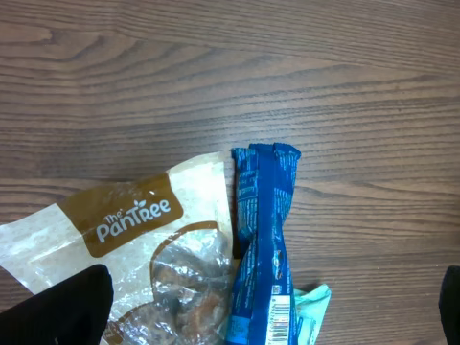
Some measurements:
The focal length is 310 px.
**Question:** how far to the blue packet from the fingertips
Round it. Write numbers in words.
**Answer:** Thirteen centimetres.

